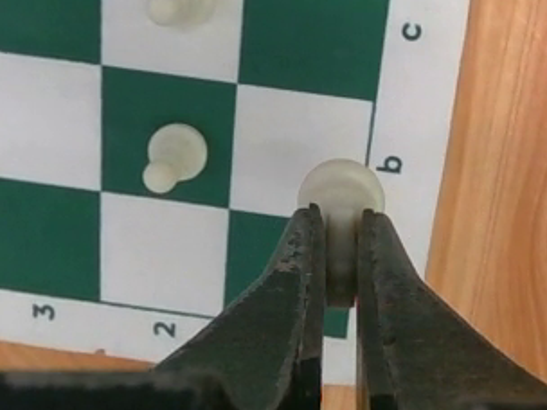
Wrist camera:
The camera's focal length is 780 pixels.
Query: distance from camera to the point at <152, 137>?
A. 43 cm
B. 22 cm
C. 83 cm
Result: B
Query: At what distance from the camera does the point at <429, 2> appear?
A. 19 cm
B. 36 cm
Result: A
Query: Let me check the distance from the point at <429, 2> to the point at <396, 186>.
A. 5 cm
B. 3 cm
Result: A
